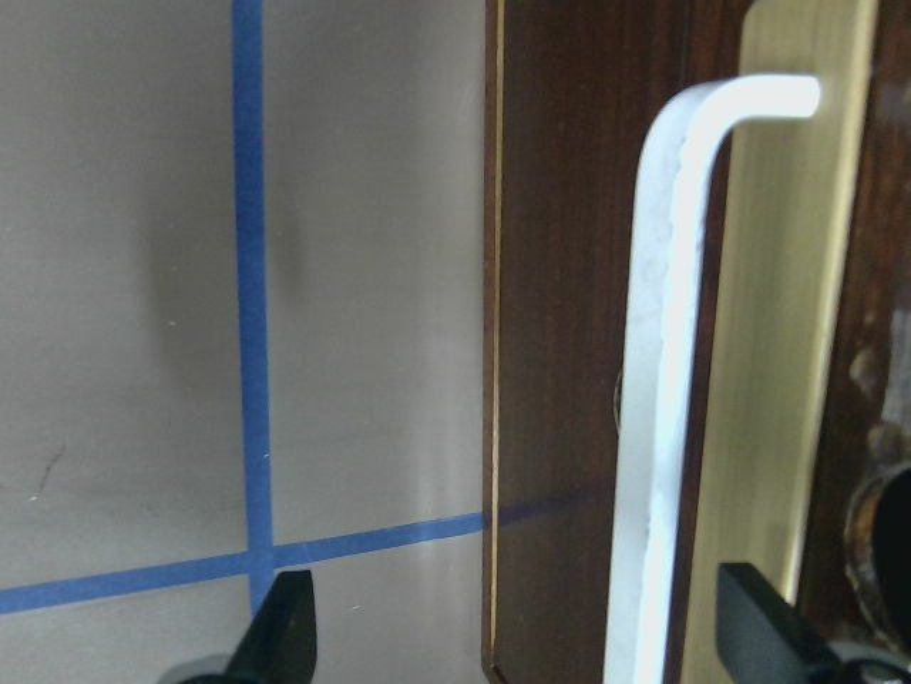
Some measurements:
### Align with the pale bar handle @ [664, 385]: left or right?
For the pale bar handle @ [664, 385], it's right.

